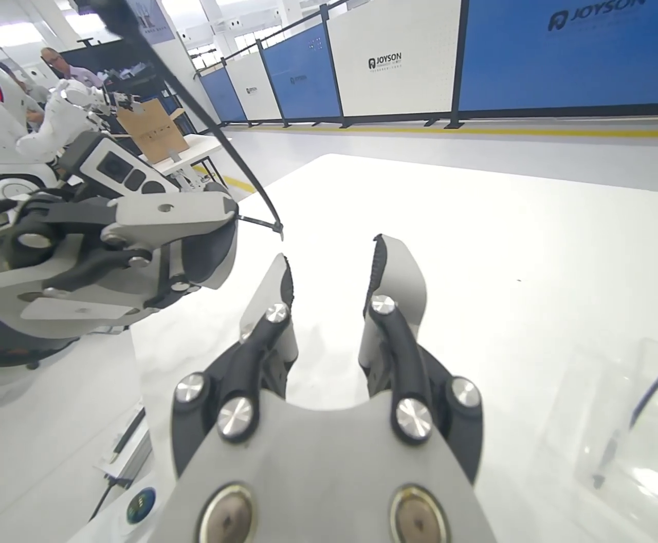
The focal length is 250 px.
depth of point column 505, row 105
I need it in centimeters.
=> 181.2
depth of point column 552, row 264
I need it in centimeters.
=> 25.0
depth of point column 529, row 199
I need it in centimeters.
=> 32.9
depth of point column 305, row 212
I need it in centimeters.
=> 45.4
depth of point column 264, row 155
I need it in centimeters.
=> 290.1
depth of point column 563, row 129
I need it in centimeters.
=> 161.9
